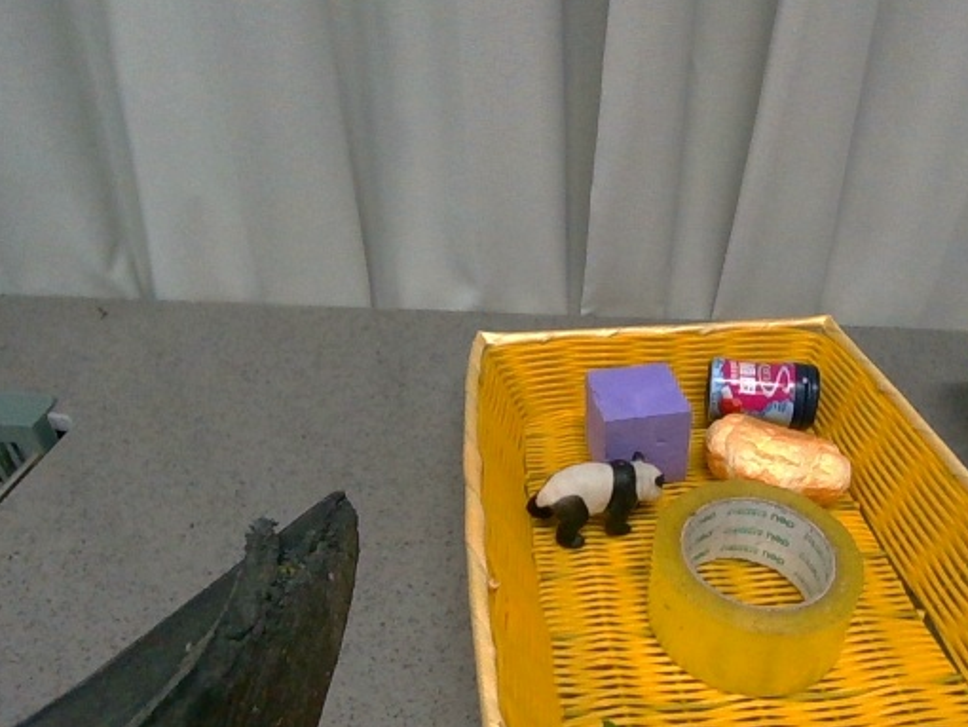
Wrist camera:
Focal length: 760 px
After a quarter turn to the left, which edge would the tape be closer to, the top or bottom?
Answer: top
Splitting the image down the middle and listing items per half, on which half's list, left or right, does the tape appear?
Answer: right
